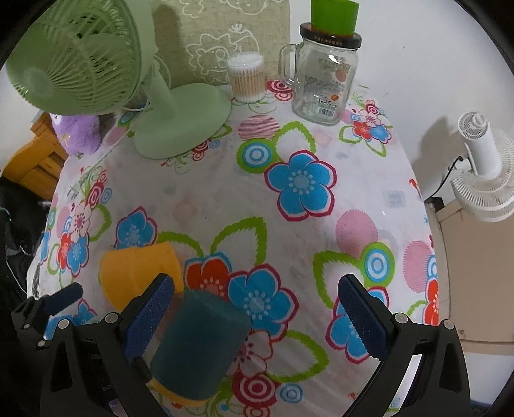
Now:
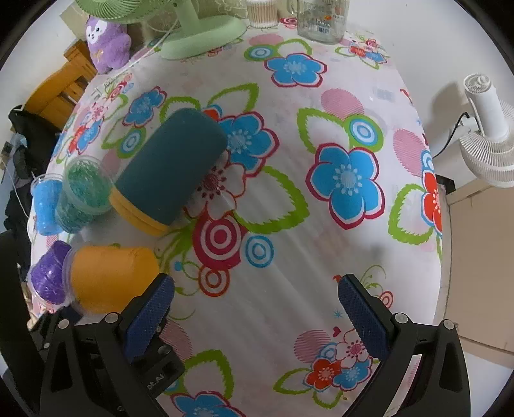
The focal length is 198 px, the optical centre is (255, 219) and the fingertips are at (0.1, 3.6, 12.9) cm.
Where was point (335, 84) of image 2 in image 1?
[347, 204]
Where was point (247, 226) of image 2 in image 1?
[279, 380]
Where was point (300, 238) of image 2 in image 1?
[322, 380]
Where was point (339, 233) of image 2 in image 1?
[353, 368]
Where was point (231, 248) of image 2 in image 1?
[267, 394]
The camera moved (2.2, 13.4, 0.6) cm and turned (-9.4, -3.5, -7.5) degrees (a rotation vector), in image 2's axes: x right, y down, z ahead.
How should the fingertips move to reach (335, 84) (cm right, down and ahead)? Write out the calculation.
Same point in image 1: (347, 204)
Lens distortion: too large to triangulate
Depth ~ 19.4 cm
Right of the camera ~ 10.2 cm
Down from the camera ~ -17.2 cm
Offset = (right, down, depth) - fingertips = (10.2, -17.2, 19.4) - (0.1, 3.6, 12.9) = (10.1, -20.8, 6.5) cm
If I closed now, would that point be between the fingertips? no
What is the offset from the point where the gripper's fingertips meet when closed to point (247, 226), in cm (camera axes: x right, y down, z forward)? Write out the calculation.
Same point in image 1: (279, 380)
Lens distortion: too large to triangulate
Depth ~ 17.1 cm
Right of the camera = (x - centre x) * depth / focal length = (247 - 255) * 17.1 / 198 = -0.7 cm
Down from the camera = (y - centre y) * depth / focal length = (226 - 219) * 17.1 / 198 = 0.6 cm
Offset = (right, down, depth) - fingertips = (-0.7, 0.6, 17.1) - (0.1, 3.6, 12.9) = (-0.8, -3.0, 4.2) cm
If I closed now, would that point be between the fingertips? no
